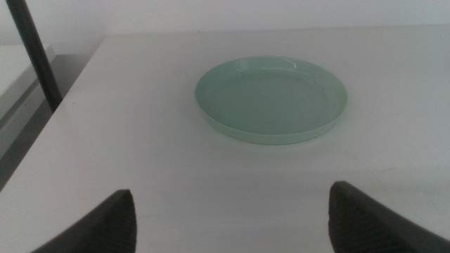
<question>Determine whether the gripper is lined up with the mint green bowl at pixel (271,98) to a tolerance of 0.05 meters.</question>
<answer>no</answer>
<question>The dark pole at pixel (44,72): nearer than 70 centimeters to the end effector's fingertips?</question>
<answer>yes</answer>
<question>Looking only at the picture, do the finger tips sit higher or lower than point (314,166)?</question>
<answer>lower</answer>
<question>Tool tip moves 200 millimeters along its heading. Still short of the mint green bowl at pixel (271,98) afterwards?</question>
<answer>yes</answer>
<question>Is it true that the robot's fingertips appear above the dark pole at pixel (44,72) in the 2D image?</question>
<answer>no</answer>
